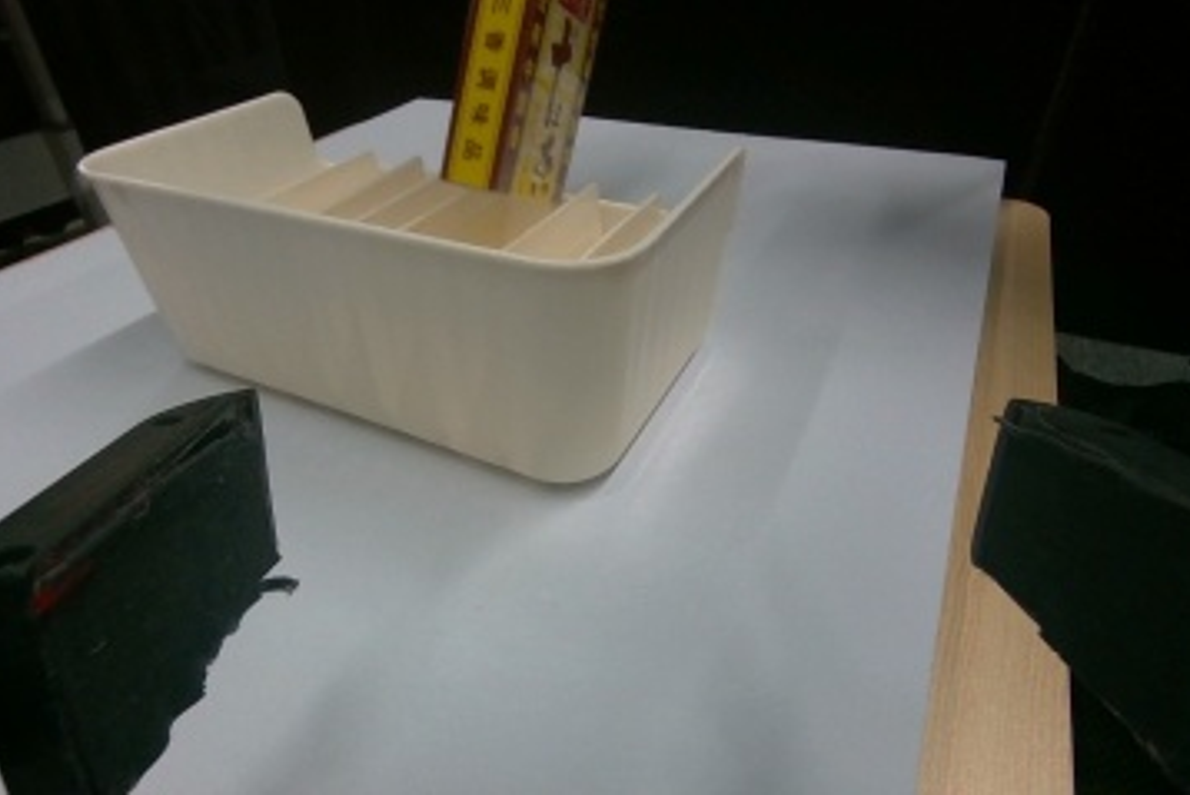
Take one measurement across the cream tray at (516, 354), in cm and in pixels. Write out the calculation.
True size ≈ 22.9 cm
Opposite edges: (131, 255), (705, 322)
Apparent size = √((705 − 131)² + (322 − 255)²) = 578 px
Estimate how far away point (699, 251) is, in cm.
25.4
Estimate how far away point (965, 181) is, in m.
0.480
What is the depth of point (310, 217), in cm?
21.8
